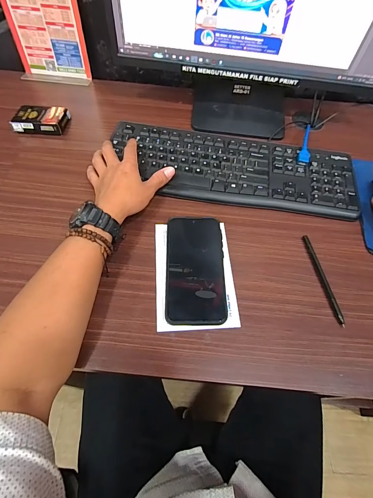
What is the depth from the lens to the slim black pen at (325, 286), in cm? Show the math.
Edge pixels: (303, 236), (343, 326)
Actual span across the view ≈ 14.1 cm
Apparent span = sqrt((343 - 303)^2 + (326 - 236)^2) = 98 px
Focal length ≈ 270 px
Distance = focal length * actual span / apparent span = 270 * 14.1 / 98 = 38.8 cm
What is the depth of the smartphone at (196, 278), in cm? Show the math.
Edge pixels: (196, 218), (196, 326)
Actual span across the view ≈ 15.1 cm
Apparent span = 326 - 218 = 108 px
Distance = focal length * actual span / apparent span = 270 * 15.1 / 108 = 37.8 cm
